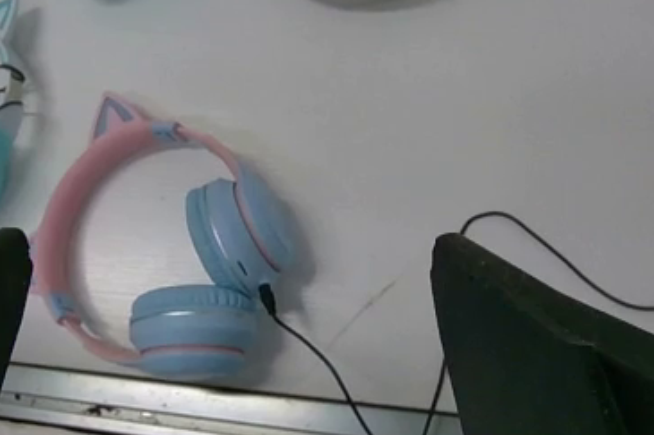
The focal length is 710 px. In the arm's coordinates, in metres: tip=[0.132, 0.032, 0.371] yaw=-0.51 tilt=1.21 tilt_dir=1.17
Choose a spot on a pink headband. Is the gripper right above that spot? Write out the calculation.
Pink headband: at (124, 133)
Spot straight below the gripper: (396, 345)
Error right in the picture ≈ -0.202 m
Error up in the picture ≈ 0.164 m
Picture right, in the arm's axes = (cos(yaw), sin(yaw)) = (cos(-0.51), sin(-0.51)) = (0.873, -0.488)
Picture up, in the arm's axes = (-sin(yaw), cos(yaw)) = (0.488, 0.873)
Move = error right · picture right + error up · picture up = -0.202 · (0.873, -0.488) + 0.164 · (0.488, 0.873) = (-0.096, 0.242) m
New position = tip + move = (0.132, 0.032) + (-0.096, 0.242) = (0.036, 0.274) m
Length of the move = √((-0.096)² + 0.242²) = 0.260 m
Lined up (within 0.02 m)? 0.260 ≥ 0.02, so no
